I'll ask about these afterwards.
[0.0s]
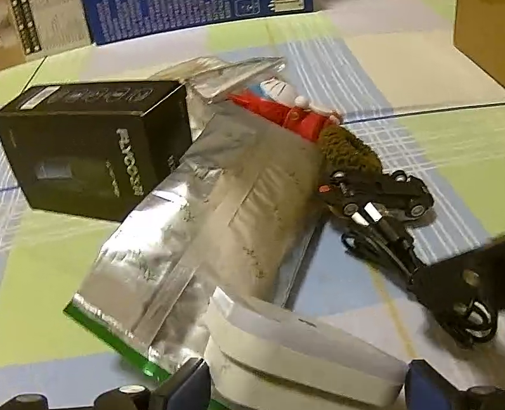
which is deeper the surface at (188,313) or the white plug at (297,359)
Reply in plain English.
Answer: Of the surface at (188,313) and the white plug at (297,359), the more remote from the camera is the surface at (188,313).
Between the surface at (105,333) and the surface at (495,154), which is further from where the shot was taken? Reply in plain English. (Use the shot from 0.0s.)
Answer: Between the surface at (495,154) and the surface at (105,333), the object deeper in the scene is the surface at (495,154).
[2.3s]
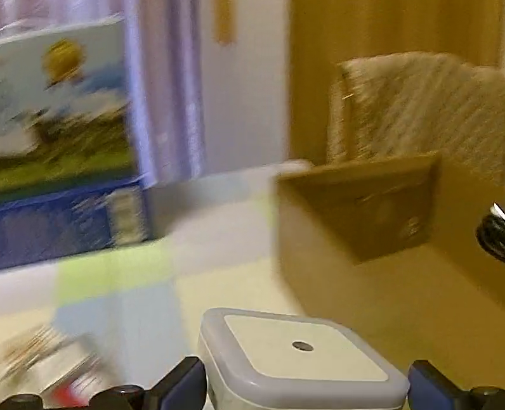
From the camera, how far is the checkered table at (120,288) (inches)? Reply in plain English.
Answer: The checkered table at (120,288) appears at a camera distance of 21.2 inches.
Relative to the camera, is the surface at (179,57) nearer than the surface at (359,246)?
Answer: no
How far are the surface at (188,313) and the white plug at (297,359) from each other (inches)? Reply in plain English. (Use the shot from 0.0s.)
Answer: Going straight from the surface at (188,313) to the white plug at (297,359) covers 3.0 inches.
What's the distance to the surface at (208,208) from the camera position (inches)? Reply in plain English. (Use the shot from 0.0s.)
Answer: From the lens, the surface at (208,208) is about 8.3 inches away.
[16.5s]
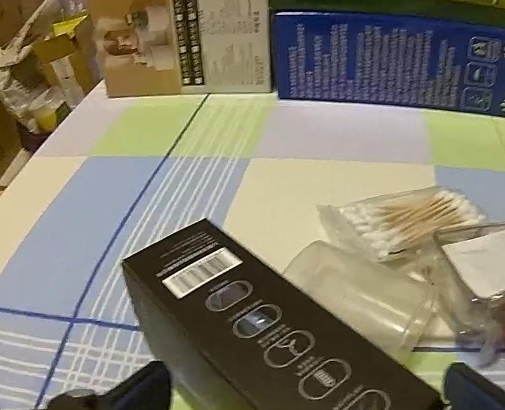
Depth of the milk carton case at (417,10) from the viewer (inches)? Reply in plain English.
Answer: From where the picture was taken, the milk carton case at (417,10) is about 15.0 inches away.
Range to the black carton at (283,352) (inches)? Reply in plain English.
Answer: The distance between the lens and the black carton at (283,352) is 5.7 inches.
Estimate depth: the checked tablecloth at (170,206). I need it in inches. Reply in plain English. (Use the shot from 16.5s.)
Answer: The depth at the checked tablecloth at (170,206) is 13.4 inches.
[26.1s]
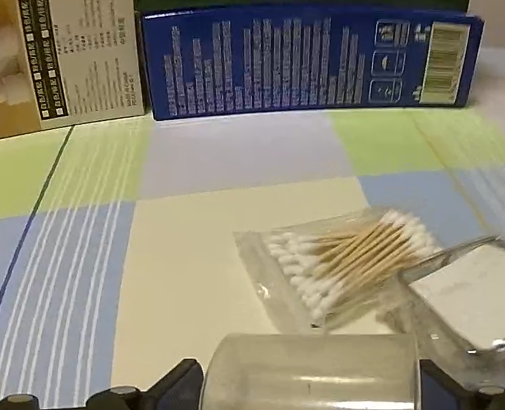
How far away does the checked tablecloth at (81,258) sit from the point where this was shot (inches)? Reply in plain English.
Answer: Looking through the camera, the checked tablecloth at (81,258) is about 10.2 inches away.
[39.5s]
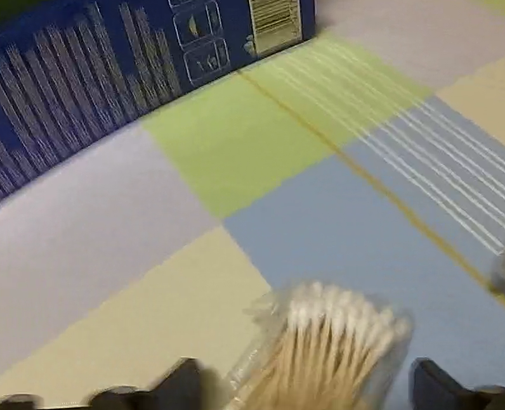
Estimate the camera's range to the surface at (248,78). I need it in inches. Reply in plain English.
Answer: The camera's distance to the surface at (248,78) comes out to 11.1 inches.
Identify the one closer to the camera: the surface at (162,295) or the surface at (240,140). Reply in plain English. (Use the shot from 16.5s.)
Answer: Comparing the surface at (162,295) and the surface at (240,140), the smaller distance from the camera belongs to the surface at (162,295).
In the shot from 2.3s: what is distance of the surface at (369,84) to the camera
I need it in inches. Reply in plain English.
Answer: The camera is separated from the surface at (369,84) by 31.0 inches.
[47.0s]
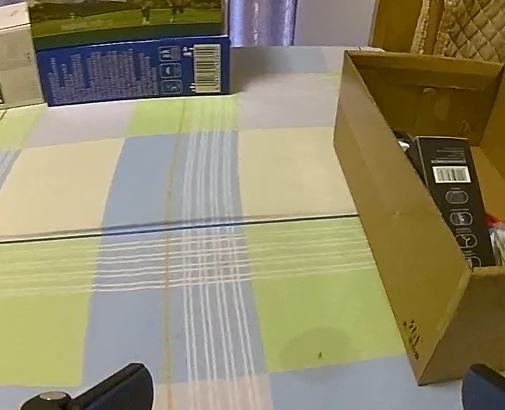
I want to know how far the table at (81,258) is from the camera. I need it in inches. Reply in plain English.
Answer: The distance from the camera to the table at (81,258) is 17.3 inches.
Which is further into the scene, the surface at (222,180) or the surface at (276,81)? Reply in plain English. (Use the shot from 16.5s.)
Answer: Depth comparison of the surface at (222,180) and the surface at (276,81): the farther is the surface at (276,81).
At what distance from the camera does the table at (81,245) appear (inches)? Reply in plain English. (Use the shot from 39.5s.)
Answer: The camera sees the table at (81,245) at a depth of 8.4 inches.
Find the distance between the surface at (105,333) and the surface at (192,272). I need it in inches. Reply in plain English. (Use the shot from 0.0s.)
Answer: Taking depth into account, the surface at (105,333) and the surface at (192,272) are 1.8 inches apart.
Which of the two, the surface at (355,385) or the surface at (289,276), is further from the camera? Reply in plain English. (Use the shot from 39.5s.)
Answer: Measured from the camera, the farther of the surface at (355,385) and the surface at (289,276) is the surface at (289,276).
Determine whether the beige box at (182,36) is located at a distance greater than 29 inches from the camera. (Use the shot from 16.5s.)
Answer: no
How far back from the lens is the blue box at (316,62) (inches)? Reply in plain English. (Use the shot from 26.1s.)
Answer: Along the camera's viewing axis, the blue box at (316,62) is 14.4 inches out.
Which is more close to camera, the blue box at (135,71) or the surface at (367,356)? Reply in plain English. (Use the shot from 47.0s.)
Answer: Between the blue box at (135,71) and the surface at (367,356), the one that comes first in depth is the surface at (367,356).
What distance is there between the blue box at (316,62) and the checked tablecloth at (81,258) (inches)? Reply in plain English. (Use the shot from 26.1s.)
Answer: The Euclidean distance from the blue box at (316,62) to the checked tablecloth at (81,258) measures 9.2 inches.
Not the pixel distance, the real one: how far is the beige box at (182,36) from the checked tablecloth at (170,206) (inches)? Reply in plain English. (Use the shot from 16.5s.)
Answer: Between the beige box at (182,36) and the checked tablecloth at (170,206), the distance is 7.8 inches.
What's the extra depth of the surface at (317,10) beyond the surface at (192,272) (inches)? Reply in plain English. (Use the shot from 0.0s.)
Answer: Measured from the camera, the surface at (317,10) sits behind the surface at (192,272) by 14.7 inches.
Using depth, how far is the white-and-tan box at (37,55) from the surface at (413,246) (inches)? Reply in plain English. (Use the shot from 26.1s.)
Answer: Going straight from the white-and-tan box at (37,55) to the surface at (413,246) covers 12.3 inches.
